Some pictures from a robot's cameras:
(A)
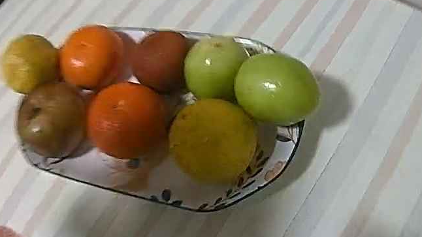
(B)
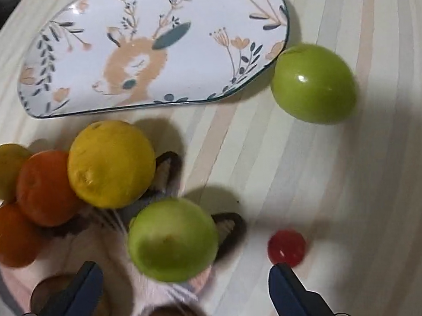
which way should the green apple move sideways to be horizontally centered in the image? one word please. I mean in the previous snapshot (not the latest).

left

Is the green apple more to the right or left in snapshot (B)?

right

